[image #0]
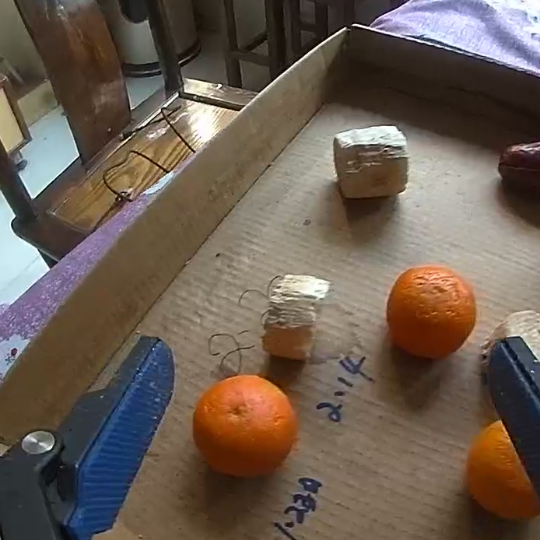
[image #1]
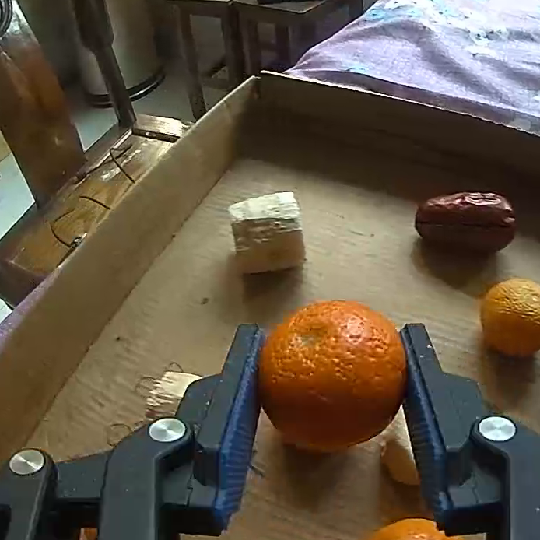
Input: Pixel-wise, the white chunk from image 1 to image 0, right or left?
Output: right
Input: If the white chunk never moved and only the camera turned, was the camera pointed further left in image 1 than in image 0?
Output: no
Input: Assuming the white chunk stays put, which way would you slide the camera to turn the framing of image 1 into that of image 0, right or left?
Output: left
